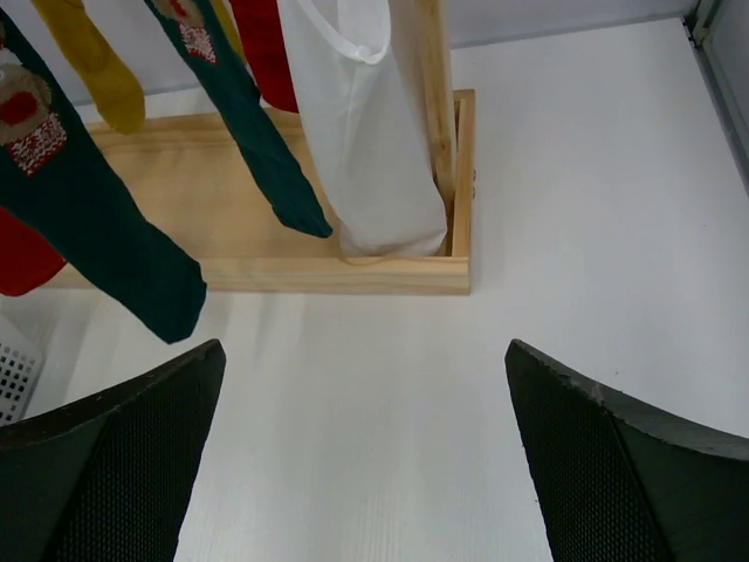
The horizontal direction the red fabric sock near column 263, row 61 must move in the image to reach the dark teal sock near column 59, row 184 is left.
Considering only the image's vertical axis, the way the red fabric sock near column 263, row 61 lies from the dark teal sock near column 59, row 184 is up.
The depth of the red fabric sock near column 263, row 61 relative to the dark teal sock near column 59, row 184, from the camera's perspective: farther.
